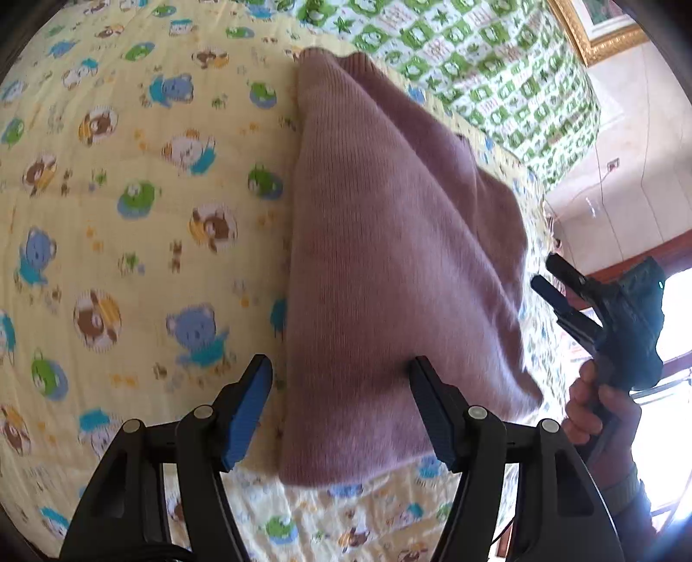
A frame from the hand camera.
Estimate how far from the lens the surface at [523, 464] is.
(a) 3.6 cm (b) 8.2 cm (c) 5.5 cm
c
Determine the distance from the surface at [315, 314] to the surface at [466, 119].
(a) 82.4 cm (b) 45.5 cm
b
Is the surface at [315, 314] nearer the camera than the surface at [466, 119] is?
(a) No (b) Yes
b
Guess how far the surface at [382, 437] is from the lens.
(a) 4.7 cm (b) 11.3 cm (c) 3.0 cm (d) 7.3 cm
b
